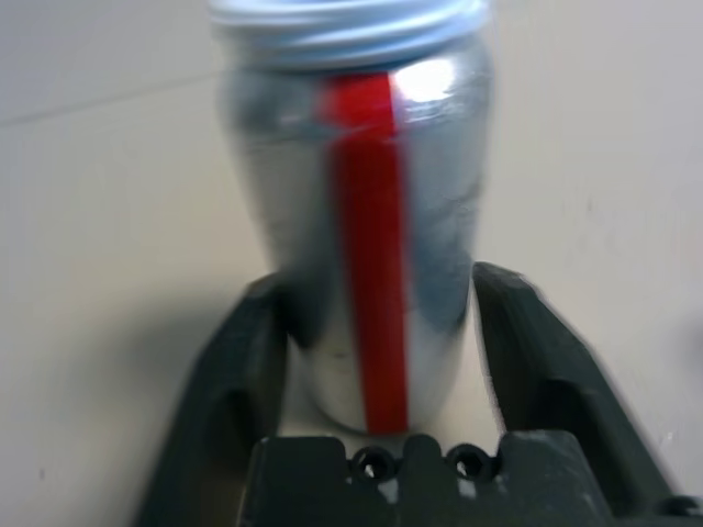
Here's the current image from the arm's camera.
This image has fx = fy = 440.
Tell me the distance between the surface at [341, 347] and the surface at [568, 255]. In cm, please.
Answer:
11.7 cm
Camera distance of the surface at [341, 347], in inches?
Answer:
3.8 in
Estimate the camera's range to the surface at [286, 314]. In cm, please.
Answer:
10.6 cm
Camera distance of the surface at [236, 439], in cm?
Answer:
7.9 cm
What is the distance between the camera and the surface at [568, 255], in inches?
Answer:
6.7 in
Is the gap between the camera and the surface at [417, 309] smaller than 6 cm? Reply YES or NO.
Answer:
NO
